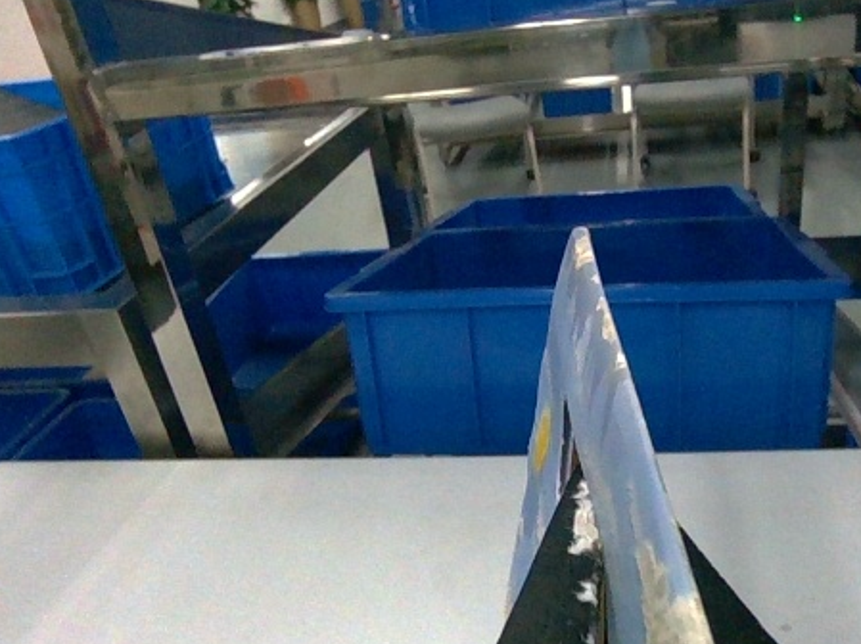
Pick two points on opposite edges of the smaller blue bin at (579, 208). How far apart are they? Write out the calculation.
Real size ≈ 47.6 cm
Edge pixels: (445, 216), (755, 199)
Apparent size = √((755 - 445)² + (216 - 199)²) = 310 px
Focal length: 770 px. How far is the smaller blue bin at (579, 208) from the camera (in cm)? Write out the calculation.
Depth = focal length · real size / apparent size = 770 · 47.6 / 310 = 118.2 cm
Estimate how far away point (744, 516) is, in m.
0.576
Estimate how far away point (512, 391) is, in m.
0.735
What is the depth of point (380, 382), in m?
0.755
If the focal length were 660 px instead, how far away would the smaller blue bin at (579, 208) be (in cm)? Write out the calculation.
Depth = focal length · real size / apparent size = 660 · 47.6 / 310 = 101.3 cm
